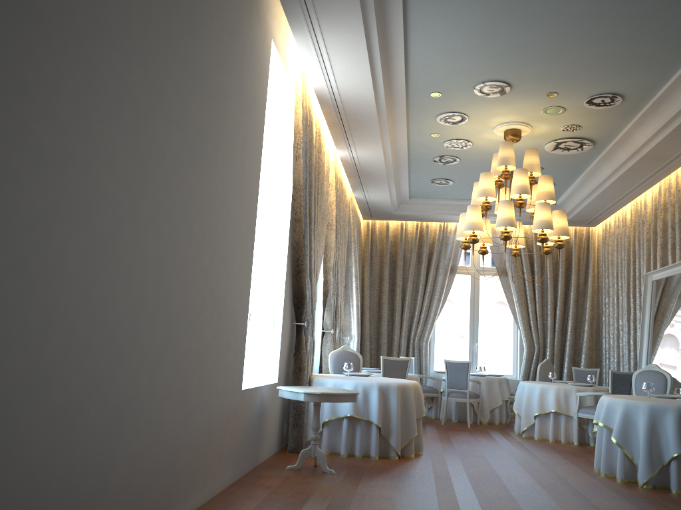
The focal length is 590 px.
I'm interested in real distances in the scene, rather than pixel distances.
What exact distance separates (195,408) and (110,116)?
2.12 m

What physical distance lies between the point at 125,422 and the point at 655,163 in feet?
26.4

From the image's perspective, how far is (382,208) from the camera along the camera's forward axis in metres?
12.1

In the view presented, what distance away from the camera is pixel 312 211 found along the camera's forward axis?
7.03m

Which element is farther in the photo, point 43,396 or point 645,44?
point 645,44

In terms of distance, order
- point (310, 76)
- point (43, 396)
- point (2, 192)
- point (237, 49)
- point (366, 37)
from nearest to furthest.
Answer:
1. point (2, 192)
2. point (43, 396)
3. point (237, 49)
4. point (366, 37)
5. point (310, 76)

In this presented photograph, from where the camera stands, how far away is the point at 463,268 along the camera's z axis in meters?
13.2

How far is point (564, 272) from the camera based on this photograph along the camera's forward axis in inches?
490

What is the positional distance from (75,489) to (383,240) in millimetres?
10791

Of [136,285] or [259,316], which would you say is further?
[259,316]

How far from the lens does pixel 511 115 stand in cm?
771

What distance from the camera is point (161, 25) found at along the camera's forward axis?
328cm

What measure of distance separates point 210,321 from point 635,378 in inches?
237

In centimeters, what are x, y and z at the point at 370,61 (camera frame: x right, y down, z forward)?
(31, -198, 603)

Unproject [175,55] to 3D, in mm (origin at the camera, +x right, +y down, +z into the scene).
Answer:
(-973, -1182, 3488)

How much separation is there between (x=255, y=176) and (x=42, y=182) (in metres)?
3.02

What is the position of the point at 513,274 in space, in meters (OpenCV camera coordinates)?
(3.66, 0.42, 12.51)

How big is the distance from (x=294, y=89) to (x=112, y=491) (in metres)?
4.92

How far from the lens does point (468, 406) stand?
9.99m

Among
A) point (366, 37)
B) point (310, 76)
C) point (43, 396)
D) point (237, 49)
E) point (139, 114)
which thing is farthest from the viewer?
point (310, 76)

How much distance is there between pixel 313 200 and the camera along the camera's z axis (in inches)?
278

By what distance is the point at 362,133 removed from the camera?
7.96m

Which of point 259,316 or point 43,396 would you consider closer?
point 43,396
